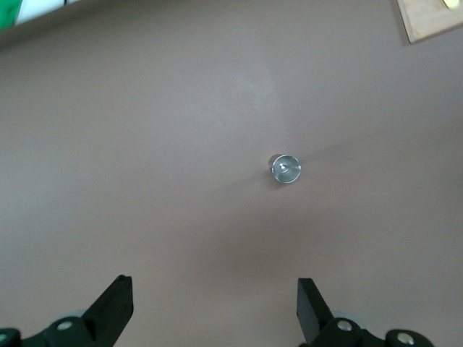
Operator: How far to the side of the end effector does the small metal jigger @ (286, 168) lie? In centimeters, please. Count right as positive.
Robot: 11.8
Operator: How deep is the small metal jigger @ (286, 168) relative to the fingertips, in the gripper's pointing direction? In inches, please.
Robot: 16.5
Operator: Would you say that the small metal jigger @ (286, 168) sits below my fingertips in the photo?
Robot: no
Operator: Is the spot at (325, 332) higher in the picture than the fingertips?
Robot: no
